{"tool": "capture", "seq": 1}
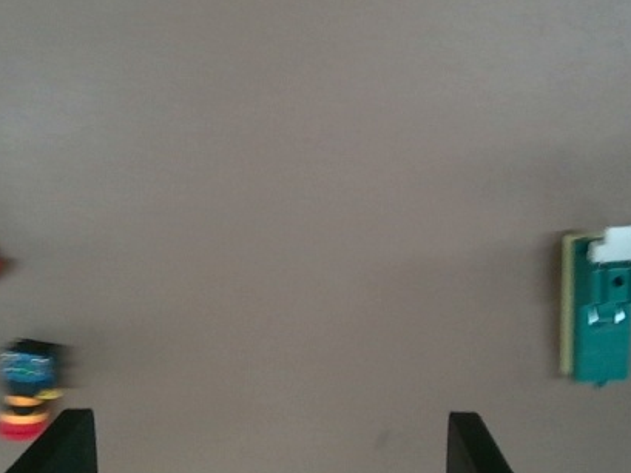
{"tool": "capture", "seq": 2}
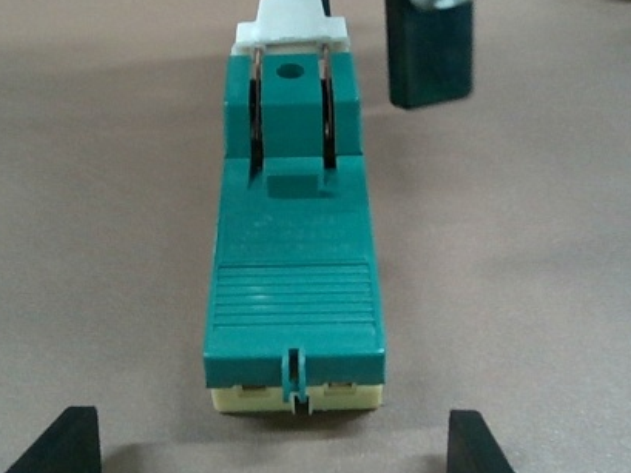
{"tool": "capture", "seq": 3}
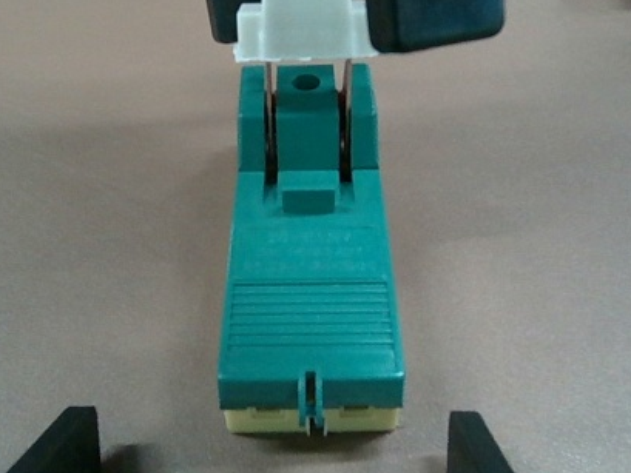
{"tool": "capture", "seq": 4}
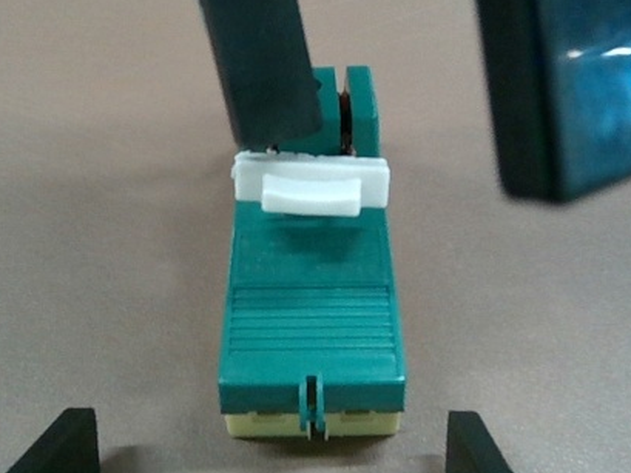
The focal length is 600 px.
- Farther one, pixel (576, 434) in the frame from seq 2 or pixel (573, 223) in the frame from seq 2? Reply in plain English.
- Looking at pixel (576, 434) in the frame from seq 2 and pixel (573, 223) in the frame from seq 2, the one further back is pixel (573, 223) in the frame from seq 2.
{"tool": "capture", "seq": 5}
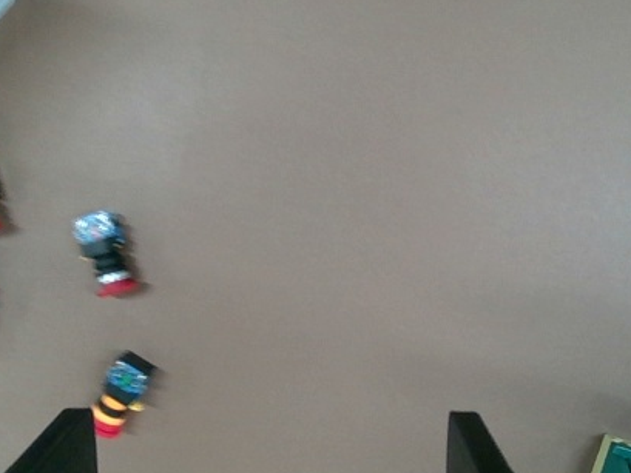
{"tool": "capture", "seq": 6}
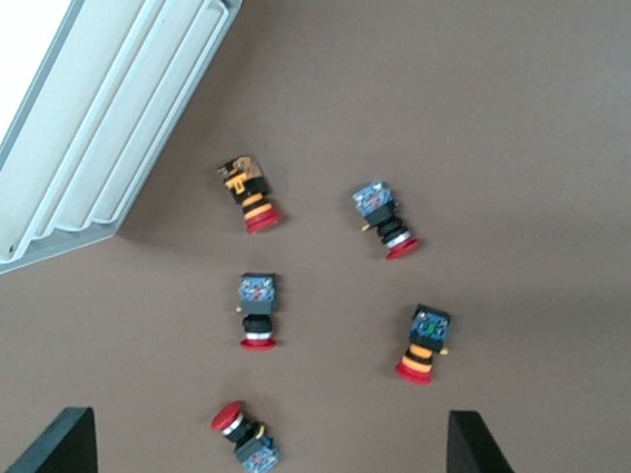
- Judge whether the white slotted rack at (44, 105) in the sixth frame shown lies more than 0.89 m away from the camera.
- no
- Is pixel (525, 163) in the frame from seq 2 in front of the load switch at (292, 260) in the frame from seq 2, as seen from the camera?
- no
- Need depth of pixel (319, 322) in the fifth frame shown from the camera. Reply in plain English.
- The depth at pixel (319, 322) in the fifth frame shown is 0.576 m.
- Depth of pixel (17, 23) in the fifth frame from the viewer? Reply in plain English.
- Relative to the camera, pixel (17, 23) in the fifth frame sits at a depth of 0.564 m.
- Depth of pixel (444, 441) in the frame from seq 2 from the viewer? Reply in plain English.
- Seen from the camera, pixel (444, 441) in the frame from seq 2 lies at a depth of 0.152 m.
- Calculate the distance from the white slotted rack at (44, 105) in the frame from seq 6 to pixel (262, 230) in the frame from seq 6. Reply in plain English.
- The estimated distance from pixel (262, 230) in the frame from seq 6 to the white slotted rack at (44, 105) in the frame from seq 6 is 0.299 m.
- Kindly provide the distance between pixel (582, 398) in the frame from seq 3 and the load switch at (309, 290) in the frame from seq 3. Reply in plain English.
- Measured point to point, pixel (582, 398) in the frame from seq 3 and the load switch at (309, 290) in the frame from seq 3 are 0.079 m apart.
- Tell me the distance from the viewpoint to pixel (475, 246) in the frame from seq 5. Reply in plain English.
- The camera is separated from pixel (475, 246) in the frame from seq 5 by 0.564 m.
